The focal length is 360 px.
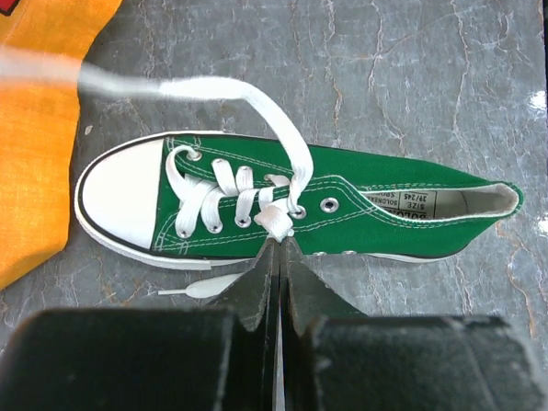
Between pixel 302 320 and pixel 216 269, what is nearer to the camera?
pixel 302 320

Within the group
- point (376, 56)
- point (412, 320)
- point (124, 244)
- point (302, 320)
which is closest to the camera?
point (412, 320)

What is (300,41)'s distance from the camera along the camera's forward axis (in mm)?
287

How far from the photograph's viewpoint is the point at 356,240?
205 millimetres

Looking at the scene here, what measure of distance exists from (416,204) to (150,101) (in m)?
0.206

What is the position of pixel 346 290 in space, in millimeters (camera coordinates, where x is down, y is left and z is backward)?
(58, -50, -249)

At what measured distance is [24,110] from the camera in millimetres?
221

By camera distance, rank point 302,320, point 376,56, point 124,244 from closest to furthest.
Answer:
point 302,320 → point 124,244 → point 376,56

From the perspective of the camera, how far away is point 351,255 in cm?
25.3

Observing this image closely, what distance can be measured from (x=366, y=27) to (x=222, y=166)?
0.179 m

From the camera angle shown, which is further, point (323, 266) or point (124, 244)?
point (323, 266)

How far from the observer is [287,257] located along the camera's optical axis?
117mm

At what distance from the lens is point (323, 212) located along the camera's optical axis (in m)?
0.194

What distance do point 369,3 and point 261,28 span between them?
0.093m

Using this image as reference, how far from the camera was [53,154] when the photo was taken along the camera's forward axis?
0.237m

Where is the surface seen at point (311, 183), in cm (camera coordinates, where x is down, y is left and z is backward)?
(-1.1, -1.9, -18.5)

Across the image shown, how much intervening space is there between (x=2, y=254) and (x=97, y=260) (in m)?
0.054

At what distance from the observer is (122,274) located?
0.826 feet

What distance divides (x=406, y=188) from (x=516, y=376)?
18.9 centimetres

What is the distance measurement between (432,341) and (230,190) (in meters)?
0.182

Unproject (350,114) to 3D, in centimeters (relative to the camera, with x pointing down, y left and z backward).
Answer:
(-7.0, -5.9, -27.4)

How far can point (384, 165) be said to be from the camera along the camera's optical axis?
22.1 cm

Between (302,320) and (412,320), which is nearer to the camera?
(412,320)
